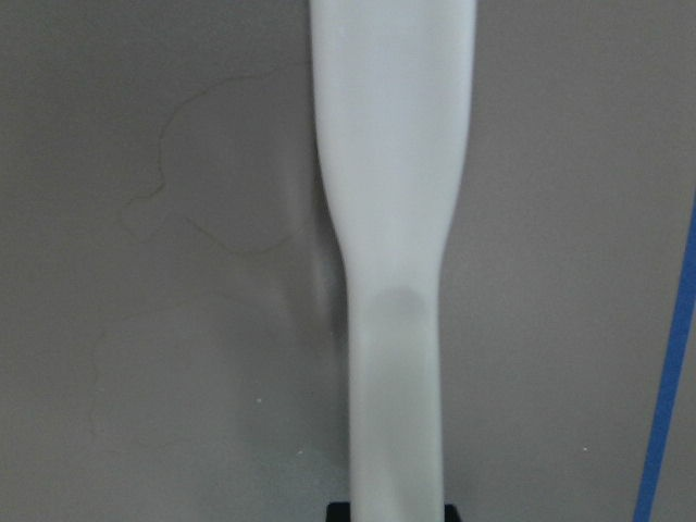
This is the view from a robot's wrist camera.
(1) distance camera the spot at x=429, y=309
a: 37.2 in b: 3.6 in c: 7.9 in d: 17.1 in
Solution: c
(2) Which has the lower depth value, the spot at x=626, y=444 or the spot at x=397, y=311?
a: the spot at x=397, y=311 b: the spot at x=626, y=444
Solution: a
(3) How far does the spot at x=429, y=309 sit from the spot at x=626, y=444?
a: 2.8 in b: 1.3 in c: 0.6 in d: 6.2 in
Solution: d
